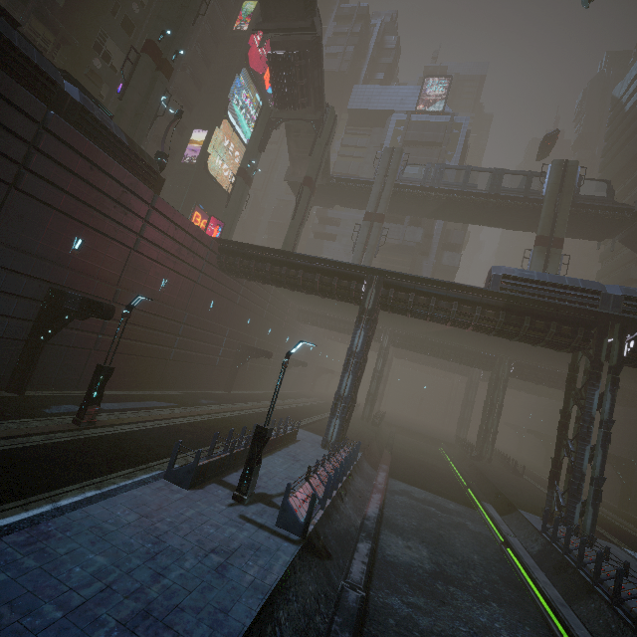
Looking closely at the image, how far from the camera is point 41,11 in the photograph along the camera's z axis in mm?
20672

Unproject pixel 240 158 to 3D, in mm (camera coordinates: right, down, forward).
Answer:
(-10042, -20533, 40938)

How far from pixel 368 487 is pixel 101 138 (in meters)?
23.6

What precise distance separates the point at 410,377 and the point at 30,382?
70525 mm

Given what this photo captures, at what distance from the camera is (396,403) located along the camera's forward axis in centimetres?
7488

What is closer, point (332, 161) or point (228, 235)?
point (228, 235)

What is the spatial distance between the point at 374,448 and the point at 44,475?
2477 cm

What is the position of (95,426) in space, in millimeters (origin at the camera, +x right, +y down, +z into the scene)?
(-9186, 4440, 13094)

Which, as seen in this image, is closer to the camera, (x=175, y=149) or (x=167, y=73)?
(x=167, y=73)

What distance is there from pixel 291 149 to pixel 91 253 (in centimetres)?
2795

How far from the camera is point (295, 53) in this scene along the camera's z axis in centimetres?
2819

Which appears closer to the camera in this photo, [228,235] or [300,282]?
[300,282]

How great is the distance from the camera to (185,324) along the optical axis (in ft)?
79.3

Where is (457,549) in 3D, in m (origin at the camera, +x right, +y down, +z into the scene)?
(6.23, 10.38, 14.29)

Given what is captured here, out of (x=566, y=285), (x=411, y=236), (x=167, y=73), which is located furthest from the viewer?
(x=411, y=236)

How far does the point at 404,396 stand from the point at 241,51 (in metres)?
68.5

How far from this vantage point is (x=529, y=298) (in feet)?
59.4

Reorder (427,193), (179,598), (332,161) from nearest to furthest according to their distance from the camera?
(179,598) → (427,193) → (332,161)

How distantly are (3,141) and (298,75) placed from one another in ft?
83.4

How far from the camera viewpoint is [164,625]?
18.0 feet

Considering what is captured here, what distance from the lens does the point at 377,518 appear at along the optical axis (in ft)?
43.7

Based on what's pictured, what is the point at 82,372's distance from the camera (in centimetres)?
1745

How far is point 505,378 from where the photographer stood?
3638cm
